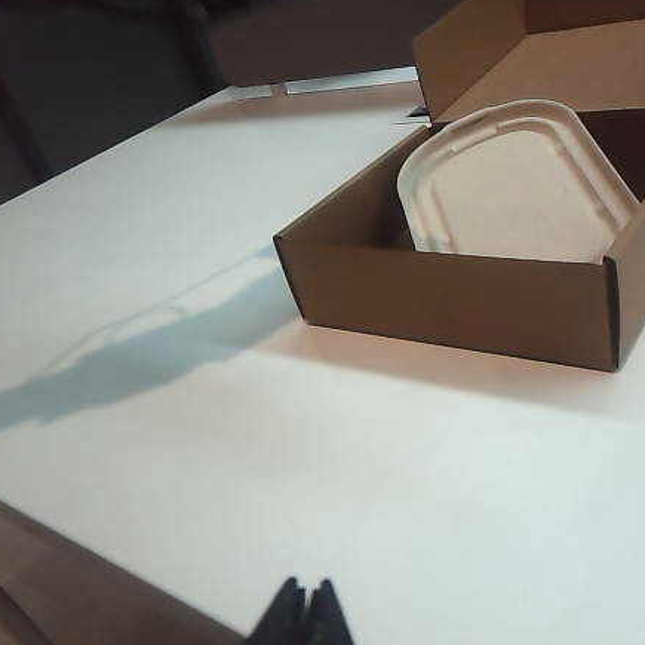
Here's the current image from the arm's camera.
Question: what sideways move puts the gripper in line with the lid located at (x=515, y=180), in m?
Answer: Right: 0.092 m

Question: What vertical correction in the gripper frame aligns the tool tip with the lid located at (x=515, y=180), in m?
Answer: Down: 0.054 m

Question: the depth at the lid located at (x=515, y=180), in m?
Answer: 0.430 m

